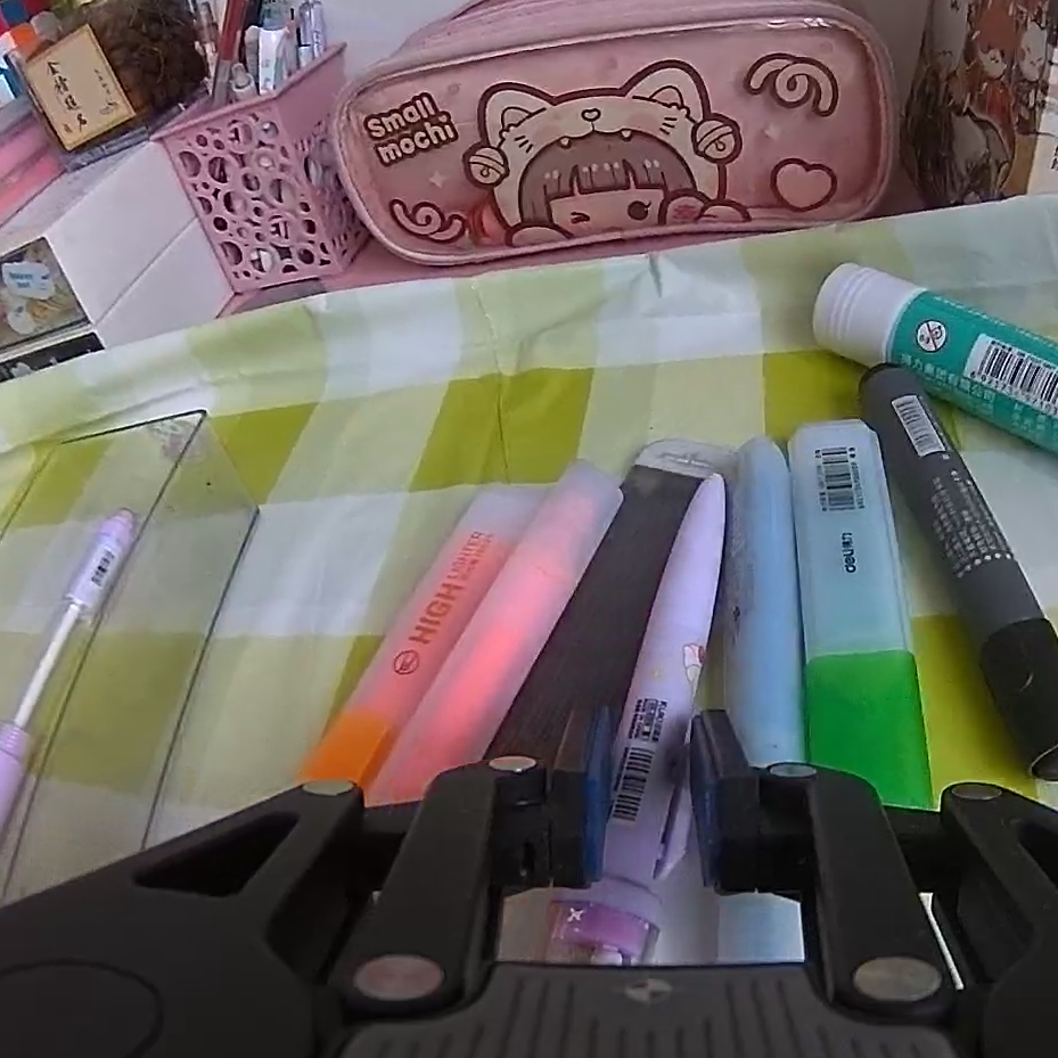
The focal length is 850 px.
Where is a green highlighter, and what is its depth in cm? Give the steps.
Pixel: (852, 606)
Edge pixels: (801, 622), (907, 610)
Size in the image = √((907 - 801)² + (622 - 610)²) = 107 px
Real size ≈ 2.4 cm
Distance from the camera = focal length · real size / size in the image = 850 · 2.4 / 107 = 19.1 cm
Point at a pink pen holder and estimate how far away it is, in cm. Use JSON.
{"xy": [265, 196], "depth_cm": 35.4}
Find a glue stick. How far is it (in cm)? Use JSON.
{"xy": [994, 378], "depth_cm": 21.7}
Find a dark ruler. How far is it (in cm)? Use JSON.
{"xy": [607, 606], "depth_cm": 19.8}
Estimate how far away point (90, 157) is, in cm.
32.9
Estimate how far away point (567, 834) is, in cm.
9.6
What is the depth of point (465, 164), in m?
0.312
